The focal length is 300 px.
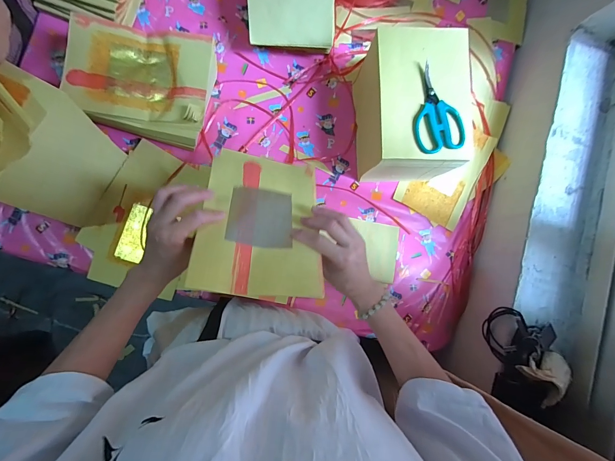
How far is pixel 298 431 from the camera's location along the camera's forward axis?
0.223m

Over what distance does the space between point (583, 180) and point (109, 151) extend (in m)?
0.879

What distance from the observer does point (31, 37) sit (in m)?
0.571

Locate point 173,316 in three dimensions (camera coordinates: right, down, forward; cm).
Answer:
(-23.6, 15.2, 52.8)

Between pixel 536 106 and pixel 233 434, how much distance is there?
786 millimetres

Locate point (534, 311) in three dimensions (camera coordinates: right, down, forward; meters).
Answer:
(0.415, 0.147, 0.548)

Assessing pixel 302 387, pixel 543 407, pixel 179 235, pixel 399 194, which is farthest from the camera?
pixel 399 194

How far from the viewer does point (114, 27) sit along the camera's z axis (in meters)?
0.508

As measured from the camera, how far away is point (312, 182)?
482 millimetres

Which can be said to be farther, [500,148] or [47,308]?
[47,308]

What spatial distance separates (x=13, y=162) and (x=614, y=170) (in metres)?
0.937

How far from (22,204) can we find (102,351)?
10.10 inches

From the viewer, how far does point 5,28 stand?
1.170 ft

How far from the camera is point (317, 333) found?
47.4cm

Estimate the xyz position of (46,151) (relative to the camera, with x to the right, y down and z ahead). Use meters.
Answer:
(-0.360, -0.109, 0.414)

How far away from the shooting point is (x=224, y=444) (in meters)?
0.201

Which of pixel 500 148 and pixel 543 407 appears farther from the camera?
pixel 500 148

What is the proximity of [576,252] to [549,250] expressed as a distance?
4.8 centimetres

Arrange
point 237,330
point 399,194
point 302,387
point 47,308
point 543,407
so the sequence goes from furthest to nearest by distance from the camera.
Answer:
point 47,308 → point 399,194 → point 543,407 → point 237,330 → point 302,387

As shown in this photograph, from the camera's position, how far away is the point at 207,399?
0.246 m

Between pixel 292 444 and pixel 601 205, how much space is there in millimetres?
667

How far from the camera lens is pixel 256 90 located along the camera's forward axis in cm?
63.4

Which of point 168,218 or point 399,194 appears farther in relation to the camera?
point 399,194
